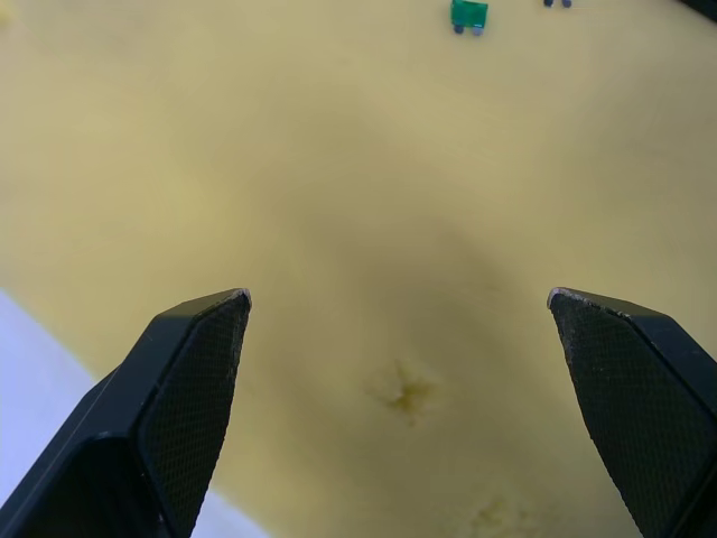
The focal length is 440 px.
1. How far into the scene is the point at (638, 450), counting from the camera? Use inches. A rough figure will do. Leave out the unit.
3
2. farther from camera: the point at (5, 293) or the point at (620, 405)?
point at (5, 293)
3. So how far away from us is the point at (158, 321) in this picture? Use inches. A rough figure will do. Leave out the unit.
3
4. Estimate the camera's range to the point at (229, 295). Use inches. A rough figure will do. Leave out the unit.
4
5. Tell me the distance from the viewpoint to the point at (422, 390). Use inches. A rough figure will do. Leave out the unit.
6
